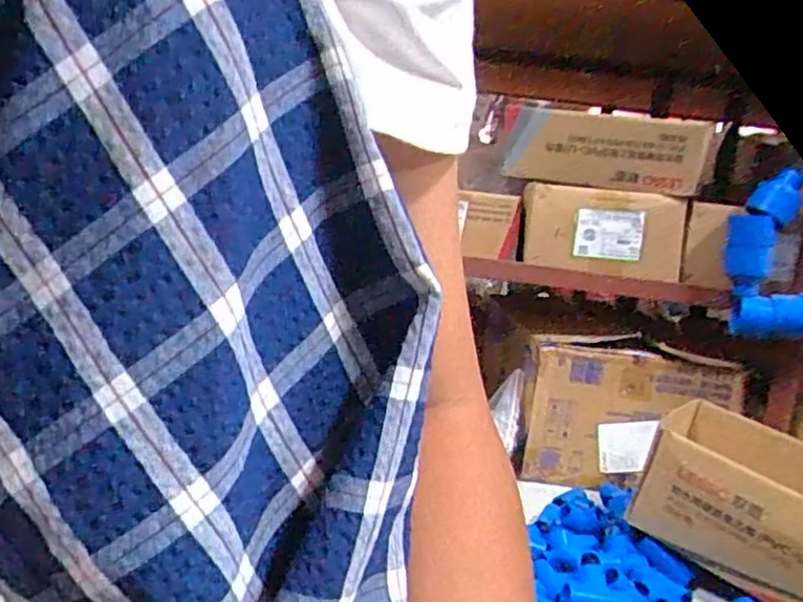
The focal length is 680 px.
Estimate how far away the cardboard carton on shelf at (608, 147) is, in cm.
97.1
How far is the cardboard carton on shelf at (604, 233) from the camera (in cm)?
98.8
